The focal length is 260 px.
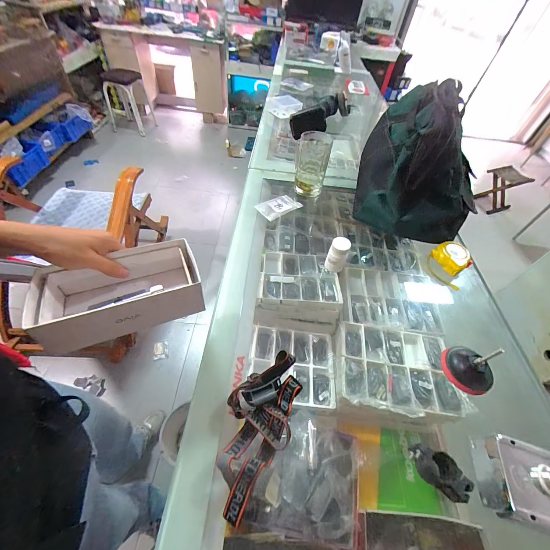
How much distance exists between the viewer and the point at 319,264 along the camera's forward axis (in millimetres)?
699

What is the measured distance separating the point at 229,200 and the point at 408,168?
1.574m

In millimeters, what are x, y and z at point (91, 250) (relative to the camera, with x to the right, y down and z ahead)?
(-228, -30, 329)

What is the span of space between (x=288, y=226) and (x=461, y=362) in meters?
0.520

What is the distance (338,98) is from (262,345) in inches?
36.86

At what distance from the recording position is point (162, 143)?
2461 millimetres

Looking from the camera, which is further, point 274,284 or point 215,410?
point 274,284

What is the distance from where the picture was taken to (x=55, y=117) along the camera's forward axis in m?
1.981

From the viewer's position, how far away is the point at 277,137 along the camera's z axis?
141.3 centimetres

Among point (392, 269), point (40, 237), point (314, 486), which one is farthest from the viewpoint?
point (392, 269)

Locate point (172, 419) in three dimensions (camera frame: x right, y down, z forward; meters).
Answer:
(-0.359, 0.504, 0.923)

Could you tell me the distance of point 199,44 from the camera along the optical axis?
2.084 meters

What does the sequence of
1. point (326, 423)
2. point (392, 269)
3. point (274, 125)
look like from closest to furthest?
point (326, 423) → point (392, 269) → point (274, 125)

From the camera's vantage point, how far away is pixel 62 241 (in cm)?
31.1

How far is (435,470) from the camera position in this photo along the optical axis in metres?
0.319

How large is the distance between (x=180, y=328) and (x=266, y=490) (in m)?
1.011

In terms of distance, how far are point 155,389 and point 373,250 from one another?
1.080m

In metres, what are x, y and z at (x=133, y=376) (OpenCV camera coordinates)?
(-0.647, 0.463, 1.202)

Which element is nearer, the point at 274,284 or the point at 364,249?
the point at 274,284

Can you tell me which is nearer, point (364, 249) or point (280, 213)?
point (280, 213)

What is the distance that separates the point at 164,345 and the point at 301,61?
5.922ft

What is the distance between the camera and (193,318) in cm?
138.9

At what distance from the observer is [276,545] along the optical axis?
0.430 m
